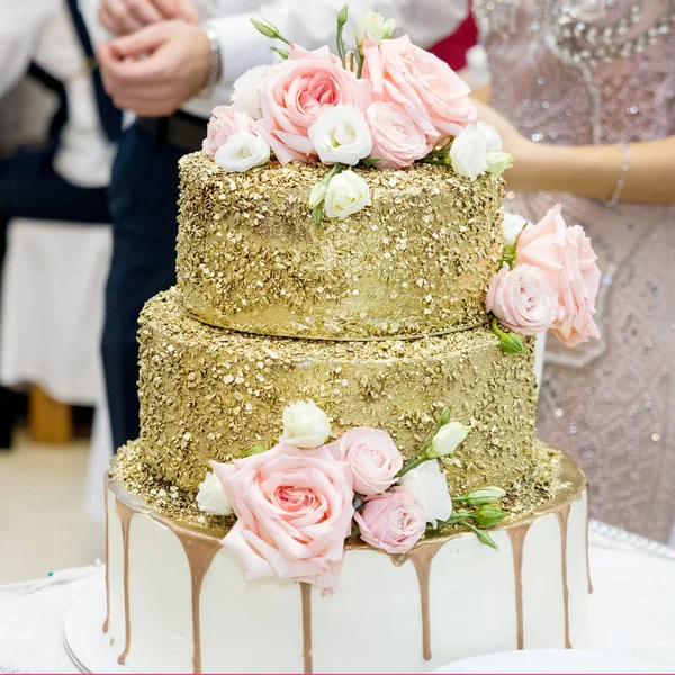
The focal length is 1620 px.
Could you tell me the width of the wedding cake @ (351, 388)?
26.2 cm
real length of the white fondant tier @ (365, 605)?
32.0 cm
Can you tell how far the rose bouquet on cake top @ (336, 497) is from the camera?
101.3 cm
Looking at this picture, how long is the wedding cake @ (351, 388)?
43.4 cm
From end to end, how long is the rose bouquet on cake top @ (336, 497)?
19.1 cm
